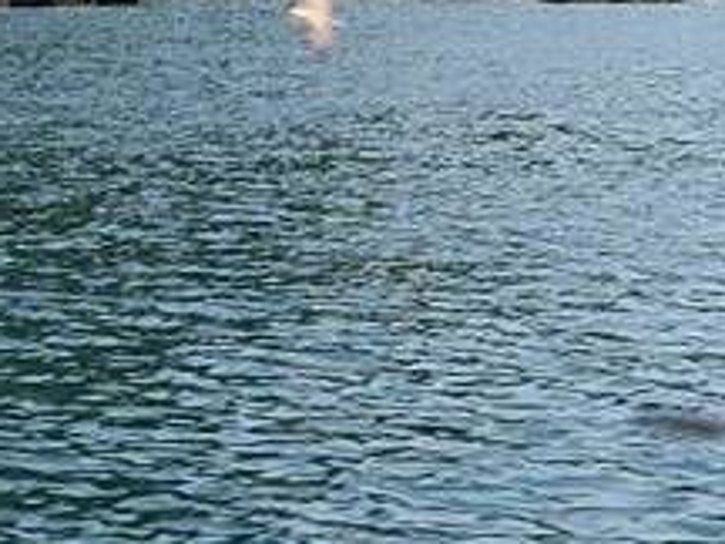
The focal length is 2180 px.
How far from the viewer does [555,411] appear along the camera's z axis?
17.1 m

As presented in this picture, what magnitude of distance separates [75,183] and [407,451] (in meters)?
13.2

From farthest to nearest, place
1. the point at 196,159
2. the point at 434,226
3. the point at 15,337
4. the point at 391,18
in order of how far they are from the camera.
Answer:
the point at 391,18 > the point at 196,159 > the point at 434,226 > the point at 15,337

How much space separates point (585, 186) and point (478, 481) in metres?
14.1

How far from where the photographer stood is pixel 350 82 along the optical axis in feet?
136

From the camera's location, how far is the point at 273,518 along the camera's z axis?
1442cm

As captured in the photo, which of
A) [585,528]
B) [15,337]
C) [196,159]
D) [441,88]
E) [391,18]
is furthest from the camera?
[391,18]

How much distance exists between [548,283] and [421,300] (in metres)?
1.59

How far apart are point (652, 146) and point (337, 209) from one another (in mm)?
8021

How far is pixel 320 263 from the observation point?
23.2 m

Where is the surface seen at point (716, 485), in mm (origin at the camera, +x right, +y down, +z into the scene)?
(2476, 1486, 15599)

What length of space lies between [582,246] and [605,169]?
640 cm

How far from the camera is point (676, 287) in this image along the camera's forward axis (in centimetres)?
2205

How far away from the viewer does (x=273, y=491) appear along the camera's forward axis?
15.0 metres

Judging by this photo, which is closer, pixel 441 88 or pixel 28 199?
pixel 28 199

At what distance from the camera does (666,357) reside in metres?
18.9

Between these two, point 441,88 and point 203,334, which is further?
point 441,88

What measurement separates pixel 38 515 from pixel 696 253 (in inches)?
447

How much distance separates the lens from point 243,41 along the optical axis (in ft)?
161

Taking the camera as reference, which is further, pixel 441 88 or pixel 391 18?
pixel 391 18

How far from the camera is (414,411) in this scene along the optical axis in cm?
1716

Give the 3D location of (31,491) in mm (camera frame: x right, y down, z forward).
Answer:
(-2255, 1499, 14898)

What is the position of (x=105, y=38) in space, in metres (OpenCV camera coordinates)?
(-5.77, -5.24, 48.63)
